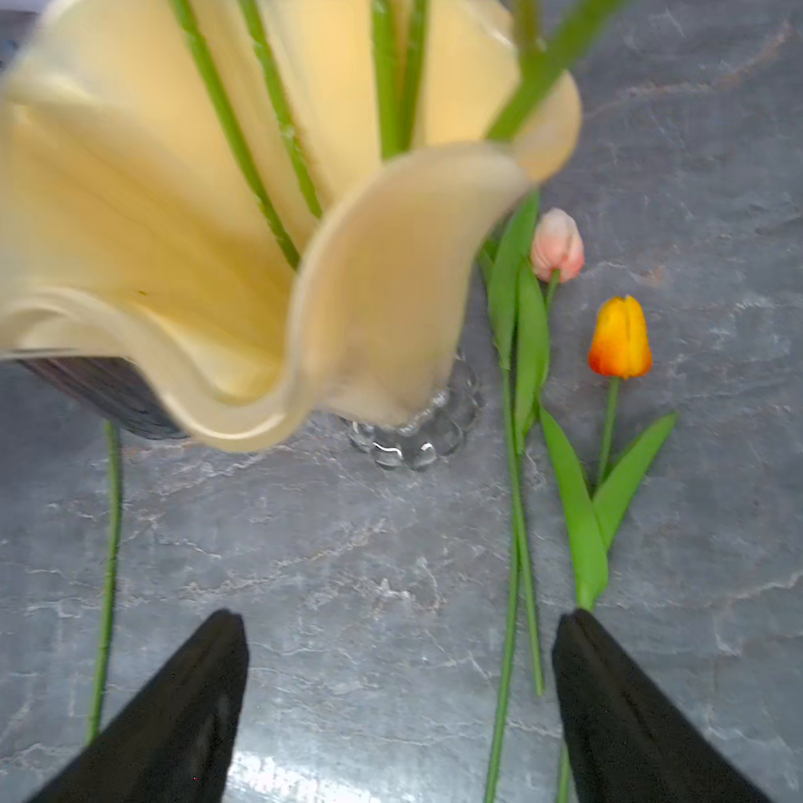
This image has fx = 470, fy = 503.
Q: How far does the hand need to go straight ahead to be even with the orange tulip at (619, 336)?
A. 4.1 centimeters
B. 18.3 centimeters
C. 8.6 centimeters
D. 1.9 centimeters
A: B
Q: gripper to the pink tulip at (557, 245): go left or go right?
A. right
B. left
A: A
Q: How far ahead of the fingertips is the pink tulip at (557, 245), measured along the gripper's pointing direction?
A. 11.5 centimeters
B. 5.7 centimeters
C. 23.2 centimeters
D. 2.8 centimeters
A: C
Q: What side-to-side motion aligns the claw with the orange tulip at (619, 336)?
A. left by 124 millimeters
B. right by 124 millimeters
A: B
